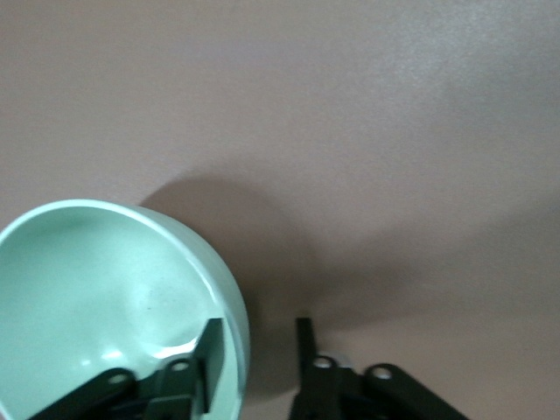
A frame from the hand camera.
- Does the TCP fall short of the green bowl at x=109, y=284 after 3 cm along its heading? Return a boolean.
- false
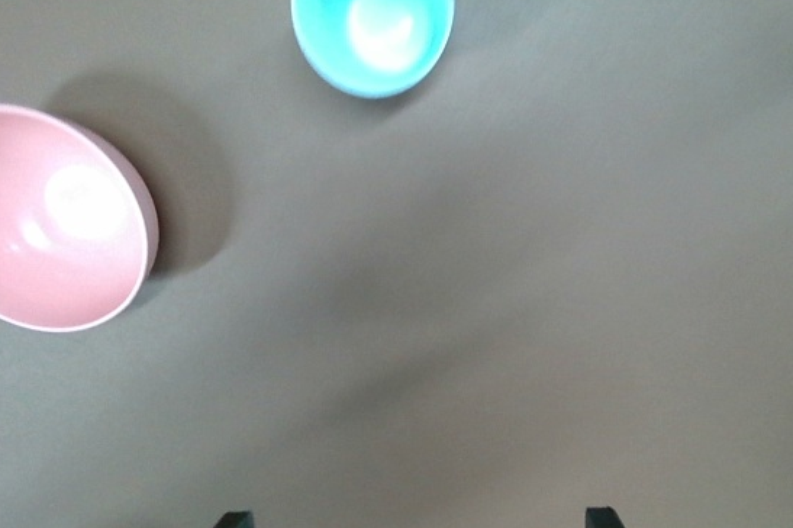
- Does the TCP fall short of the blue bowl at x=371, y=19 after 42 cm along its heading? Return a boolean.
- false
